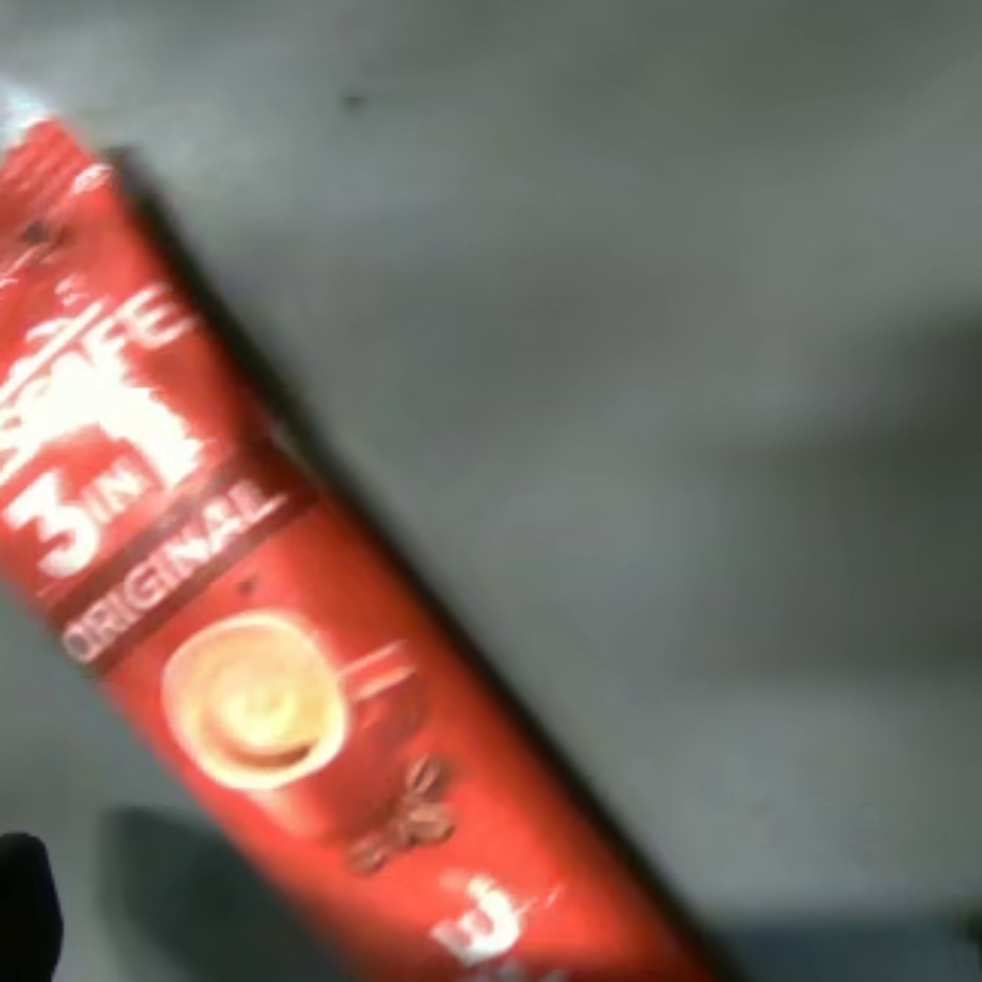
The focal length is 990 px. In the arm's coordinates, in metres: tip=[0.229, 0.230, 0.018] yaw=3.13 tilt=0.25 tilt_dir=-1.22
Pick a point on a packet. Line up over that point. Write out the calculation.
Packet: at (22, 377)
Spot straight below the gripper: (509, 895)
Error right in the image: about -0.043 m
Error up in the image: about 0.050 m
Image right, in the arm's axes = (cos(yaw), sin(yaw)) = (cos(3.13), sin(3.13)) = (-1.000, 0.012)
Image up, in the arm's axes = (-sin(yaw), cos(yaw)) = (-0.012, -1.000)
Move = error right * image right + error up * image up = -0.043 * (-1.000, 0.012) + 0.050 * (-0.012, -1.000) = (0.042, -0.051) m
Target = tip + move = (0.229, 0.230) + (0.042, -0.051) = (0.271, 0.179) m
Distance to move = sqrt(0.042^2 + (-0.051)^2) = 0.066 m
Lined up to begin with (within 0.02 m)? 0.066 >= 0.02, so no
